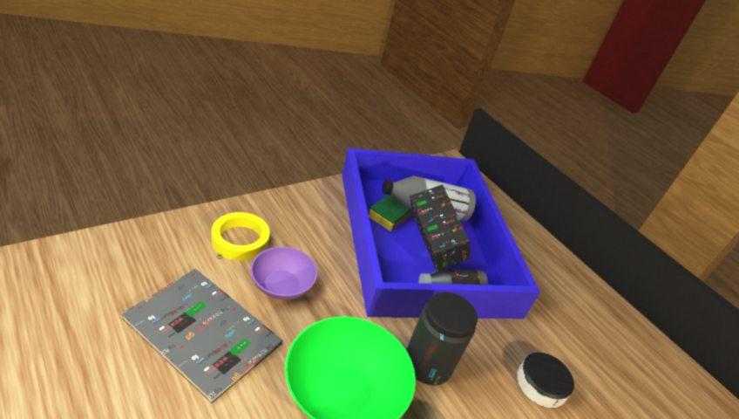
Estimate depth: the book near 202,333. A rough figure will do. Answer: 793 mm
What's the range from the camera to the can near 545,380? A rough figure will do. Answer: 831 mm
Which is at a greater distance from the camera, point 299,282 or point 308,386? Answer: Point 299,282
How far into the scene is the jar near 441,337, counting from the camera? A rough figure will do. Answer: 746 mm
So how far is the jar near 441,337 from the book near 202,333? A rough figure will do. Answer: 358 mm
